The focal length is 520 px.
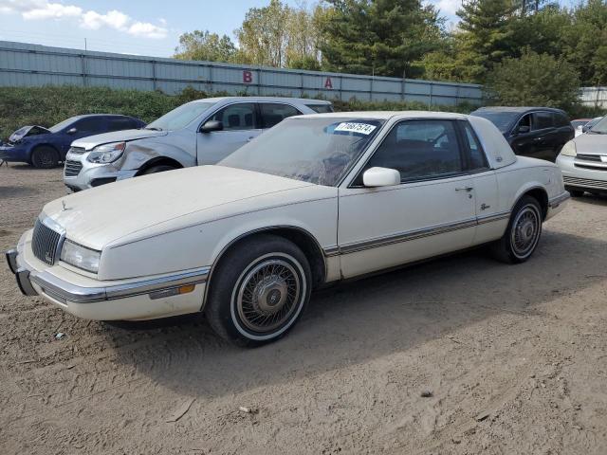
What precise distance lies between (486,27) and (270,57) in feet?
69.7

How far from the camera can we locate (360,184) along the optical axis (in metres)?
3.82

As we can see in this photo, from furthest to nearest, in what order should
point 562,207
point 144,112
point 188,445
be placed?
point 144,112, point 562,207, point 188,445

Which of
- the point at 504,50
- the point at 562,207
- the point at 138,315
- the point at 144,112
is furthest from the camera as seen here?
the point at 504,50

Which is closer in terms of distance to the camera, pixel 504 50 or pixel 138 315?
pixel 138 315

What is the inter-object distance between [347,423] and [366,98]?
102ft

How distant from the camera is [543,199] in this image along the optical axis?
18.1 feet

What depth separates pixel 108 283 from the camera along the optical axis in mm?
2865

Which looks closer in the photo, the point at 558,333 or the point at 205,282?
the point at 205,282

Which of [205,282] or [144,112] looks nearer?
[205,282]

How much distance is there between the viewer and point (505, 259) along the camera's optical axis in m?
5.29

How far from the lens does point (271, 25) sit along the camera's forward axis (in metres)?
51.7

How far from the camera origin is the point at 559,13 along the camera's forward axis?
52969 mm

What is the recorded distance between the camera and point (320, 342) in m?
3.56

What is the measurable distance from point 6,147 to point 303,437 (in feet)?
46.2

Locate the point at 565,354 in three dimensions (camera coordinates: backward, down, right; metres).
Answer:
(-3.42, 0.85, 1.74)

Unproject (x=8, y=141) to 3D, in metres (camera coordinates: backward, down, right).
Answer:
(-15.58, -2.59, -8.93)

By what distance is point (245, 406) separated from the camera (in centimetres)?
284

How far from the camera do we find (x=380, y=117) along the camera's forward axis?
4281mm

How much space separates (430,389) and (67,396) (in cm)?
207

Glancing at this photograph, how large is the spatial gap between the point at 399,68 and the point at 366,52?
8.95 feet

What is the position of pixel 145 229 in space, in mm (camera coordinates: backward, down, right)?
(-2996, 14, -918)

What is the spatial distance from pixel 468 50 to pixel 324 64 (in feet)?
38.9
